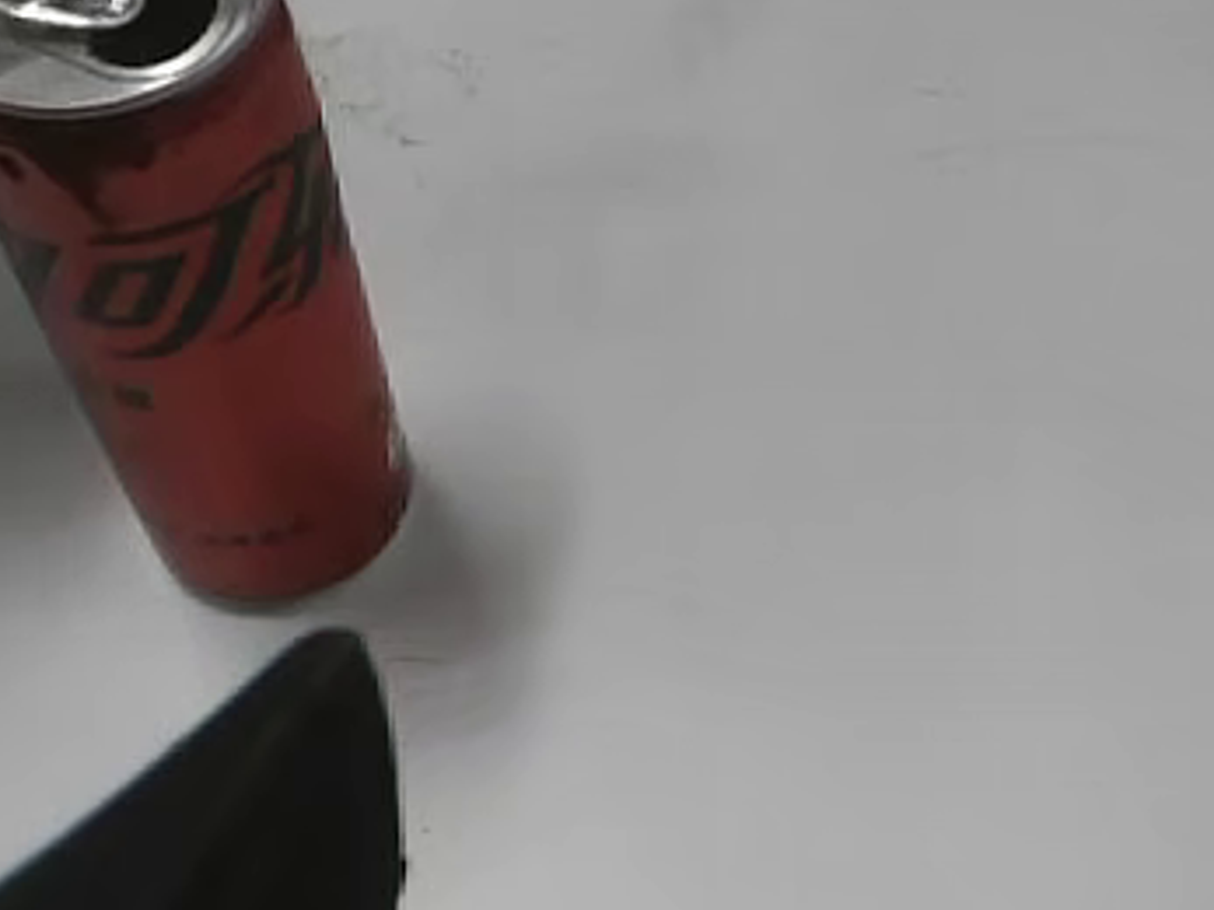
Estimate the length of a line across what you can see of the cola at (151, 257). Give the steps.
Real size ≈ 5.5 cm
Opposite edges: (35, 316), (335, 166)
Size in the image = √((335 − 35)² + (316 − 166)²) = 335 px
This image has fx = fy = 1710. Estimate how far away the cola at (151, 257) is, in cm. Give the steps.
Distance = focal length × real size / size in the image = 1710 × 5.5 / 335 = 28.1 cm
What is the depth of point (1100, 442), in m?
0.395
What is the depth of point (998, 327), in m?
0.416
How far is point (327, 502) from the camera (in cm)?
34.3
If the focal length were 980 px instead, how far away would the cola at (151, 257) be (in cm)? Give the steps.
Distance = focal length × real size / size in the image = 980 × 5.5 / 335 = 16.1 cm
